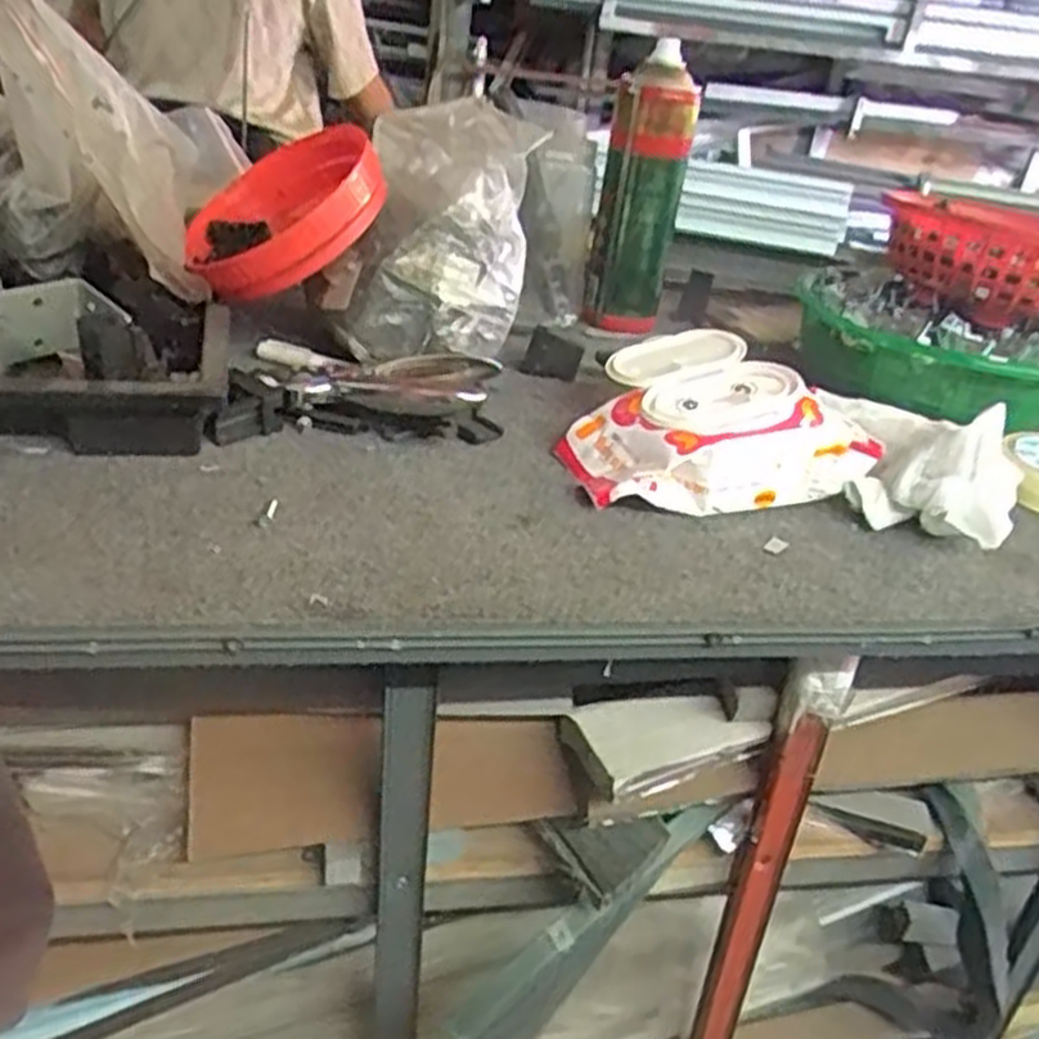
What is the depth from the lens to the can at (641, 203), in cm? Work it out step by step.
Opposite edges: (669, 37), (616, 333)
Physical span parallel to the image plane ≈ 24.0 cm
Apparent span = √((669 − 616)² + (333 − 37)²) = 301 px
Focal length ≈ 970 px
Depth = focal length × physical span / apparent span = 970 × 24.0 / 301 = 77.3 cm
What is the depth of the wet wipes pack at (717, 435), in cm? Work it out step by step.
Opposite edges: (553, 447), (883, 447)
Physical span parallel to the image plane ≈ 20.3 cm
Apparent span = 883 − 553 = 330 px
Depth = focal length × physical span / apparent span = 970 × 20.3 / 330 = 59.7 cm
